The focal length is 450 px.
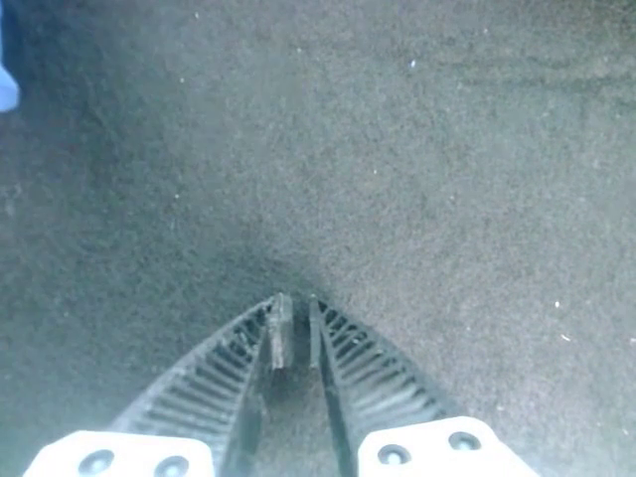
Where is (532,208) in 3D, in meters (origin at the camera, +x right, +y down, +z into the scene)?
(0.059, -0.009, 0.131)

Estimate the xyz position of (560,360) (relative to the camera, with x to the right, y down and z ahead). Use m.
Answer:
(0.066, 0.035, 0.128)

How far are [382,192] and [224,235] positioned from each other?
0.047m

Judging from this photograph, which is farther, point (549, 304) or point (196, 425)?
point (549, 304)

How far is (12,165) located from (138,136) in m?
0.038

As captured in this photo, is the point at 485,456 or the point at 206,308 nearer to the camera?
the point at 485,456

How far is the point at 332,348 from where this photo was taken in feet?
0.351

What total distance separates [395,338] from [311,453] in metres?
0.040

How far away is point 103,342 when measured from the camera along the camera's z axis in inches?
4.84

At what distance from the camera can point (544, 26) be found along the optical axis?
138 millimetres

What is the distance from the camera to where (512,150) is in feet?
0.436

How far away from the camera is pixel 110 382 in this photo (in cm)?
12.6

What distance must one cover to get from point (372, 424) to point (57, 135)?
115mm

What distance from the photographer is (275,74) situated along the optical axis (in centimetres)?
13.2

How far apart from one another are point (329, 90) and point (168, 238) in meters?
0.063

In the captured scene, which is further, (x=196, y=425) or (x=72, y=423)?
(x=72, y=423)

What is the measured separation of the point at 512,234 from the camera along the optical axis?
13.0 cm

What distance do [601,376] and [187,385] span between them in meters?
0.113

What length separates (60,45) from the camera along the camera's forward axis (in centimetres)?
13.0

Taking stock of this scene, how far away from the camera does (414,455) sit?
0.252 feet

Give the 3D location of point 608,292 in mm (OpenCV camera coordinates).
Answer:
(81, 16, 131)
